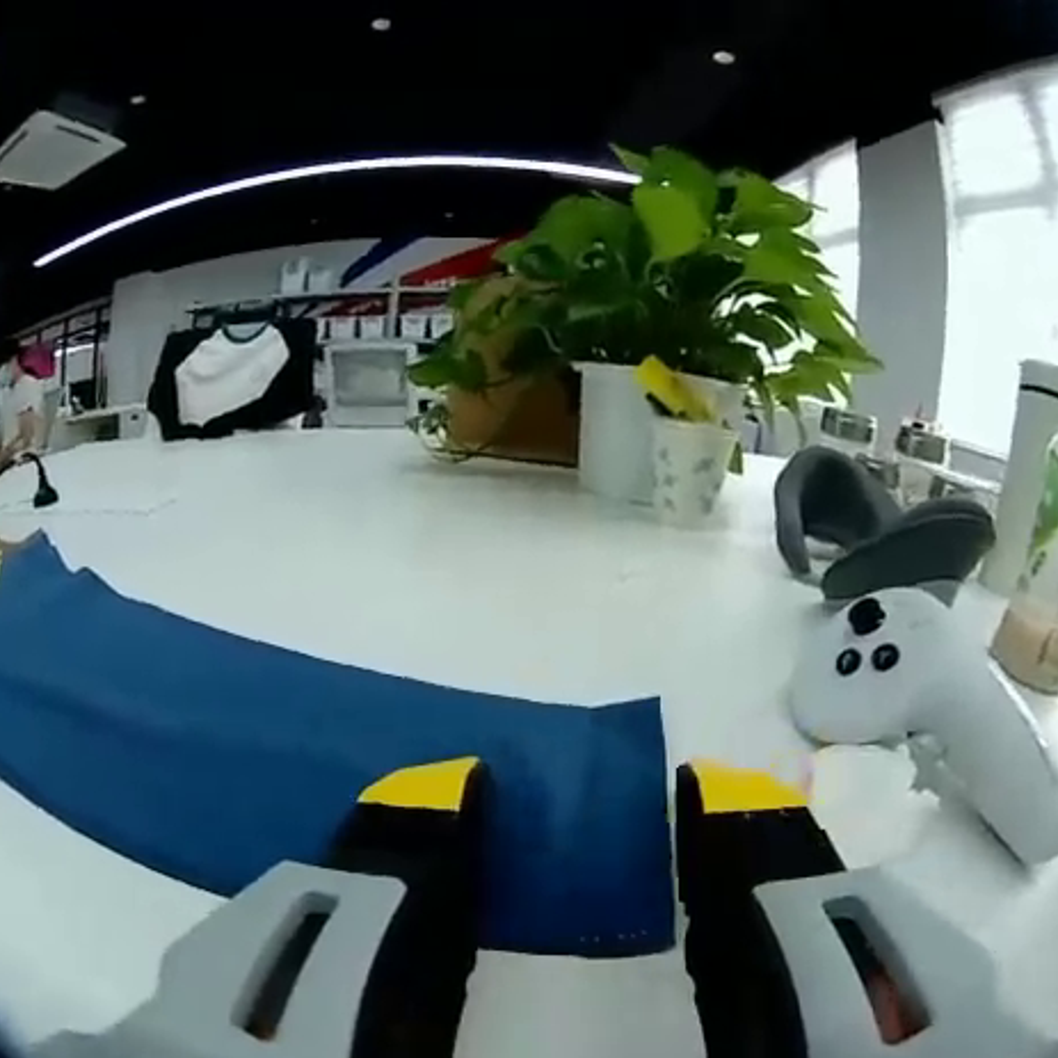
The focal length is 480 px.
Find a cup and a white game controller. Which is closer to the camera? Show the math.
Cup: pixel (691, 451), depth ~ 37.6 cm
White game controller: pixel (890, 672), depth ~ 12.9 cm
Depths: 12.9 < 37.6
Answer: white game controller
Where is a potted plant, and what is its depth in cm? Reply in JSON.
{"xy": [695, 273], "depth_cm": 35.0}
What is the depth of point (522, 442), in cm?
62.2
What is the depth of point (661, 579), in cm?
28.0
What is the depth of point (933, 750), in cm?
10.9
